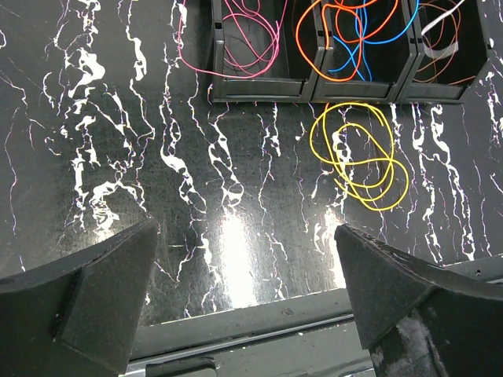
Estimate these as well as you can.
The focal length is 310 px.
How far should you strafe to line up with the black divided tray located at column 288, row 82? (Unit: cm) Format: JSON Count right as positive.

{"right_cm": 4.2}

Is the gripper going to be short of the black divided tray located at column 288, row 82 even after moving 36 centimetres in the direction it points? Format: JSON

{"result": false}

